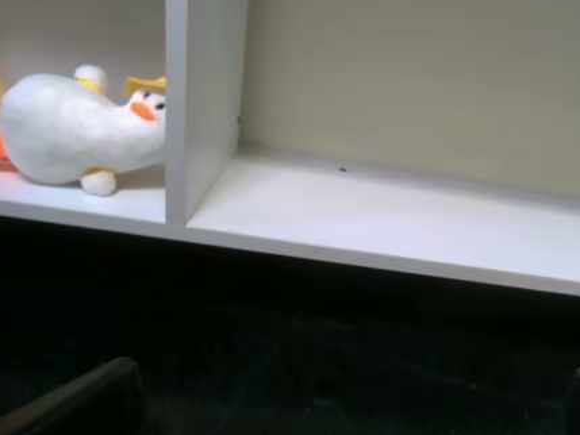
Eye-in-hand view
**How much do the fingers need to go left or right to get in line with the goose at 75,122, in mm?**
197 to the left

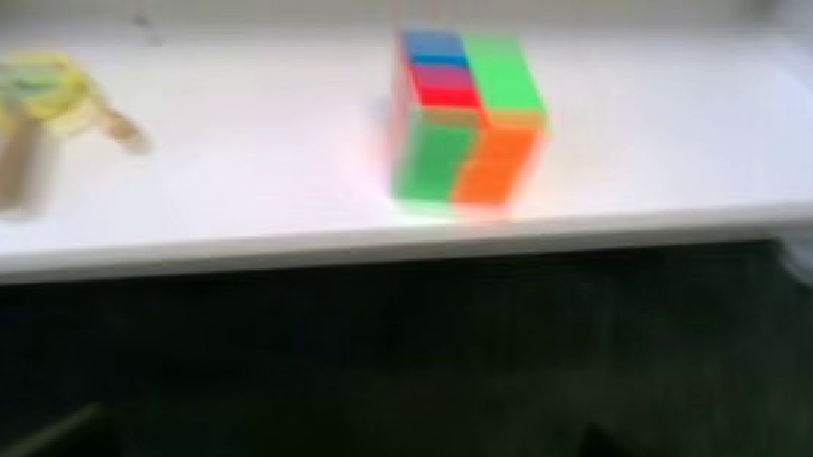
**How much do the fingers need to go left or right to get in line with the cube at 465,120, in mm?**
42 to the right

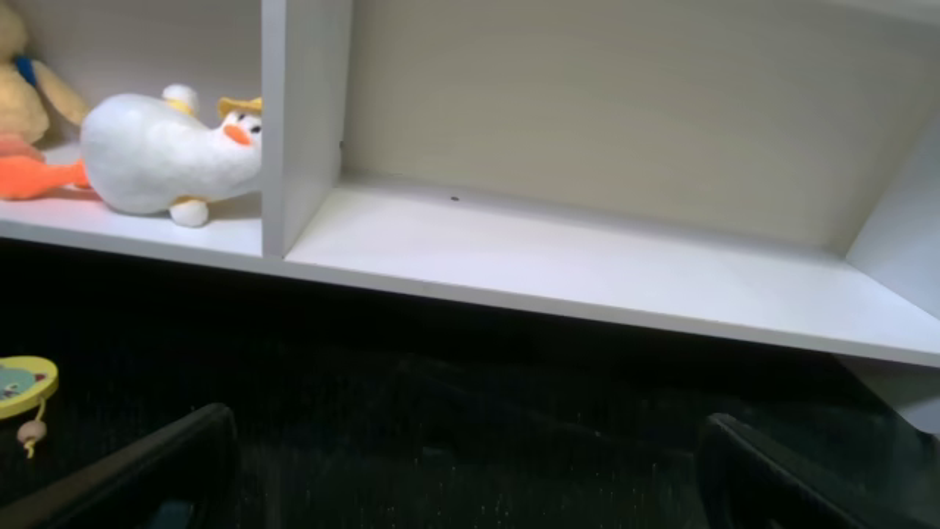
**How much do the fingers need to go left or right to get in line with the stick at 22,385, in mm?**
259 to the left

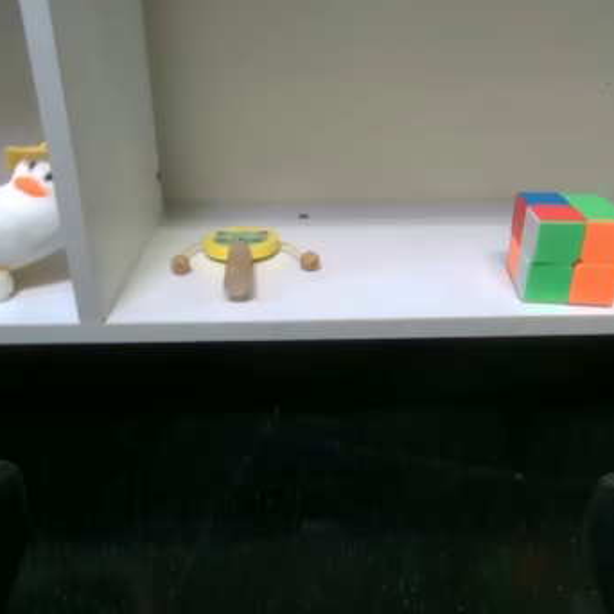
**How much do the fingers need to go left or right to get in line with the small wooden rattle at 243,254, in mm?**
46 to the left

